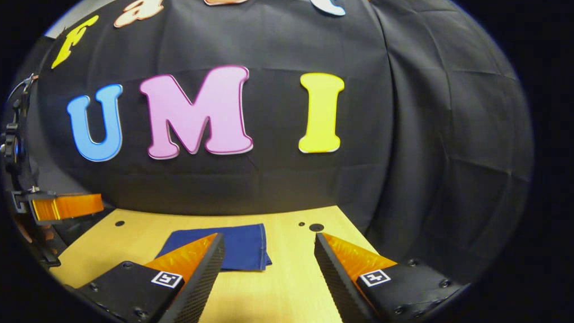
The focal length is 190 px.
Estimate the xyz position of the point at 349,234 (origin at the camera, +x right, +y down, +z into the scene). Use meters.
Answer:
(0.228, 0.294, 0.569)

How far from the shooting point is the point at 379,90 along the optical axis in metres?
0.645

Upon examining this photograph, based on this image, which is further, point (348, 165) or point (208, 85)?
point (348, 165)

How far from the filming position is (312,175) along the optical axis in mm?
662

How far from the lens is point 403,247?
620 millimetres

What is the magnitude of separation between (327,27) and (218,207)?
0.928 meters

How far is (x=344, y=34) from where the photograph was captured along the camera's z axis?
0.539 meters

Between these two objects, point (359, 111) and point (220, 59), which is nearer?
point (220, 59)

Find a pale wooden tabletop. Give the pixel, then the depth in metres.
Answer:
(286, 287), 0.357 metres

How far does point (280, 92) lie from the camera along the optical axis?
1.775 feet

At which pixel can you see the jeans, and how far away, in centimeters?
(235, 245), 48.3 centimeters

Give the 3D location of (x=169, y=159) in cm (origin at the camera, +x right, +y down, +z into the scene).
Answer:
(-39.2, -0.5, 51.5)

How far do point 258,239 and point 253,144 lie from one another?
34.8cm

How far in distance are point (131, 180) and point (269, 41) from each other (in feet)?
2.556

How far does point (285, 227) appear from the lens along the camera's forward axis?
63.3cm

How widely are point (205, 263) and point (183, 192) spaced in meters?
0.594

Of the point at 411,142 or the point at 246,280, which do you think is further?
the point at 411,142

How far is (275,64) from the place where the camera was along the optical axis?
1.676 feet

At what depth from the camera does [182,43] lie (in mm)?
395
